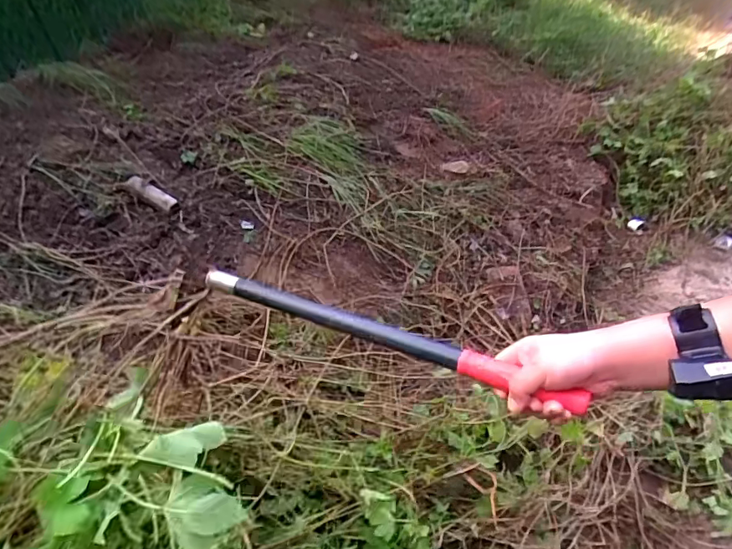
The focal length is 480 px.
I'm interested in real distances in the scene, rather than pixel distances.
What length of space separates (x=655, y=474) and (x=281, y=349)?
97.8 centimetres

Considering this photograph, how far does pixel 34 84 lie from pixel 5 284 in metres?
0.88

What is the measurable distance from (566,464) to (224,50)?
1.86 metres

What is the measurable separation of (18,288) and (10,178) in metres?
0.43

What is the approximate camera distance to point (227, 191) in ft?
4.80

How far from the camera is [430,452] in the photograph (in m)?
0.97

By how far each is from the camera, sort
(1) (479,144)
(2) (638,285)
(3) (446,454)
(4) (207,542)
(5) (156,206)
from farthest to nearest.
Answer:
(1) (479,144), (2) (638,285), (5) (156,206), (3) (446,454), (4) (207,542)

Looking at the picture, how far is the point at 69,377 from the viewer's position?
71.9 cm

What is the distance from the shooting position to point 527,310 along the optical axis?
138.9 centimetres

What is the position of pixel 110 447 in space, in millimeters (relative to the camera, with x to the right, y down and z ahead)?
(-313, 214, 621)

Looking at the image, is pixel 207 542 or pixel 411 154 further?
pixel 411 154

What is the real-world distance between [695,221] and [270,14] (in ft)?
6.53

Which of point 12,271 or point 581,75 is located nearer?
point 12,271

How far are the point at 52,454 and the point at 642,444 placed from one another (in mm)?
1176

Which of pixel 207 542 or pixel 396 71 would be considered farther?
pixel 396 71

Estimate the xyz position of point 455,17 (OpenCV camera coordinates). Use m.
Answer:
(0.435, -1.231, 2.263)

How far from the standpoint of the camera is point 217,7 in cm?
224.8

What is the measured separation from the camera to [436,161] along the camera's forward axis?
5.729ft

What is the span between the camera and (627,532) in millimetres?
1106

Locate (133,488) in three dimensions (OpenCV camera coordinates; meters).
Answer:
(-0.277, 0.257, 0.602)

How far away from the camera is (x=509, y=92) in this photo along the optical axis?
211.5 centimetres

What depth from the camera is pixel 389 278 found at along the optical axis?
1430mm

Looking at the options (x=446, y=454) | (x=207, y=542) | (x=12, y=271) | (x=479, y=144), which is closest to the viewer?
(x=207, y=542)
